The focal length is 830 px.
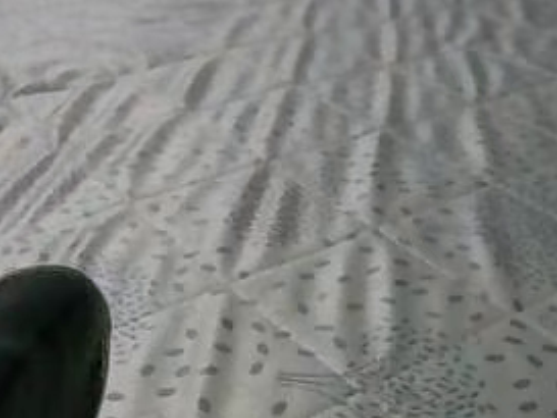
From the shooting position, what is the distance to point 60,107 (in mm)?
608

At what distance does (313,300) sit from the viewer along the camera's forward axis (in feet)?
1.323

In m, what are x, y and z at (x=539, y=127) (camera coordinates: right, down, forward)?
(0.186, -0.058, 0.586)

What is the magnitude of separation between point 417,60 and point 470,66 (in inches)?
1.75

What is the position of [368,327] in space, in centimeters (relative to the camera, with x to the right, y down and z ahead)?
(4.2, 5.6, 38.5)

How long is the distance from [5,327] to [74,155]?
47.3 cm

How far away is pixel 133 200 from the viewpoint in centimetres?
49.1

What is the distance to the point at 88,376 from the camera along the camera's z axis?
0.096m

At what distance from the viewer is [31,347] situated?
0.079 m

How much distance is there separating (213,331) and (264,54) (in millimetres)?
374

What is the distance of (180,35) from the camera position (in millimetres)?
739

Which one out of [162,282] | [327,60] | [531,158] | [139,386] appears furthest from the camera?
[327,60]

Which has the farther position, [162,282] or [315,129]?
[315,129]

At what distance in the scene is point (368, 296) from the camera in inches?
16.01

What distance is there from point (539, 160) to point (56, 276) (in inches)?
19.22

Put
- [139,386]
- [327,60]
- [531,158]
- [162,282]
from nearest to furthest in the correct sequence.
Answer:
[139,386] → [162,282] → [531,158] → [327,60]

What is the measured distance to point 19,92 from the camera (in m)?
0.631

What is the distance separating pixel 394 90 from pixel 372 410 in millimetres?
354

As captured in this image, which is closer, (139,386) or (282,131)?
(139,386)

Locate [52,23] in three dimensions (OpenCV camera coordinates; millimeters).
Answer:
(-203, -166, 768)

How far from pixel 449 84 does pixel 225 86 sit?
0.176 meters

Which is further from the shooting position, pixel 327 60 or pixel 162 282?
pixel 327 60

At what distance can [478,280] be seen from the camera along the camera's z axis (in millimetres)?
420
